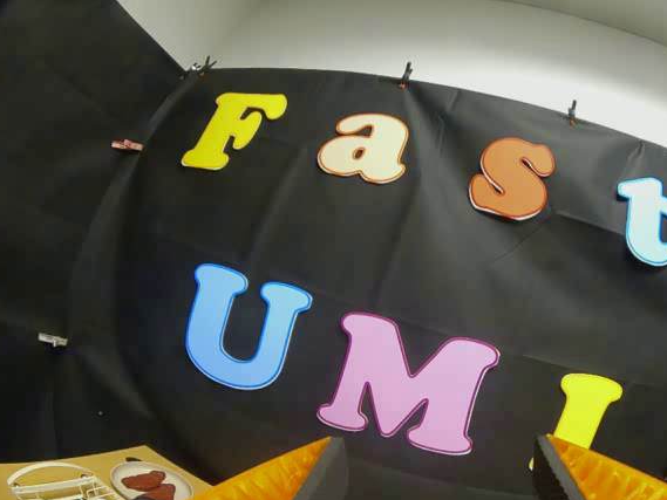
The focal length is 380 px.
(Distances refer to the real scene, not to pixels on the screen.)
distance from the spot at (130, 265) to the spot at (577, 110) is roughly 1497 mm
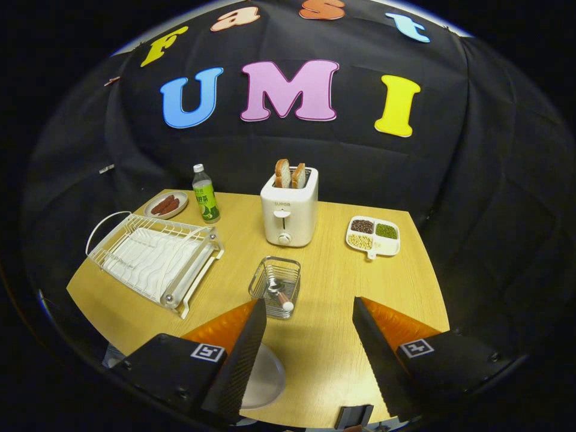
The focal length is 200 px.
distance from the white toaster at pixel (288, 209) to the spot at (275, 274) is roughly 158 mm
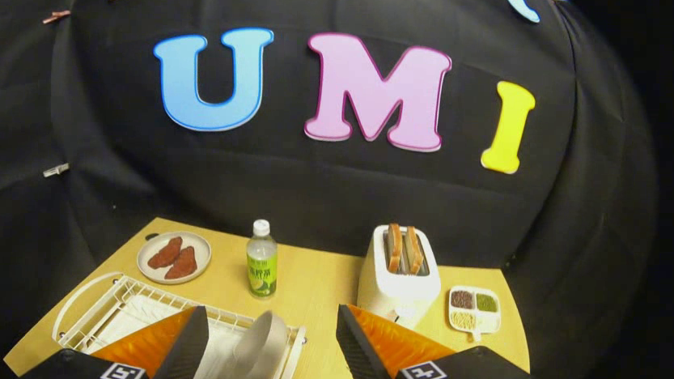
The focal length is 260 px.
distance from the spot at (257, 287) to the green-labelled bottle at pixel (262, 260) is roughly 89 mm
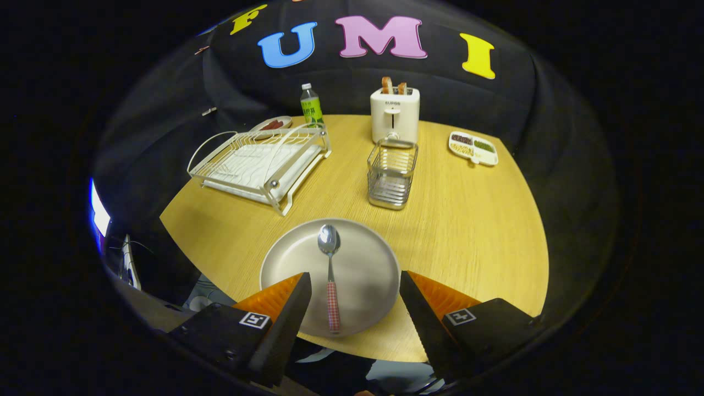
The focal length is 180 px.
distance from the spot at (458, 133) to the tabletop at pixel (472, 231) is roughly 389 mm
